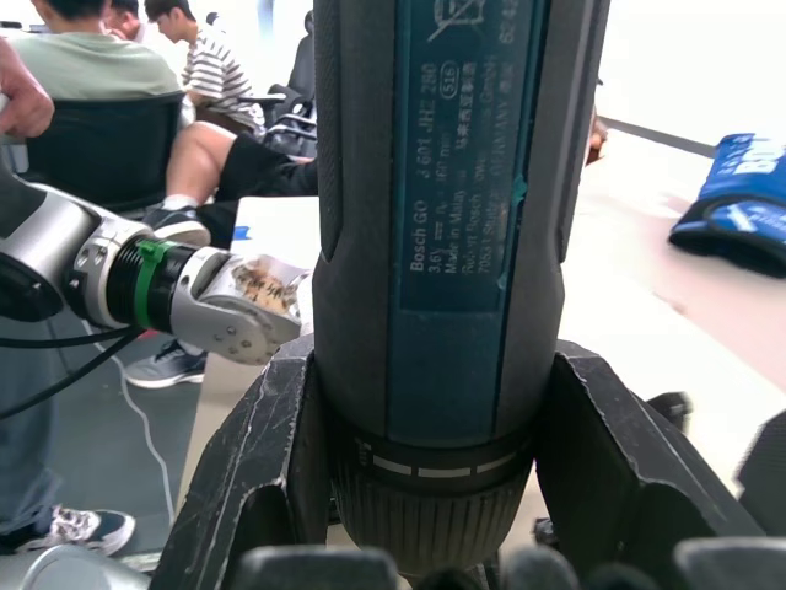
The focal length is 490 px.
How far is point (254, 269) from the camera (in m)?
0.277
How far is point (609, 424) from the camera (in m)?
0.062
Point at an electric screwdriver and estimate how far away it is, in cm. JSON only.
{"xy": [448, 187], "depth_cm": 5.8}
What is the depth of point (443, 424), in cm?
6.8
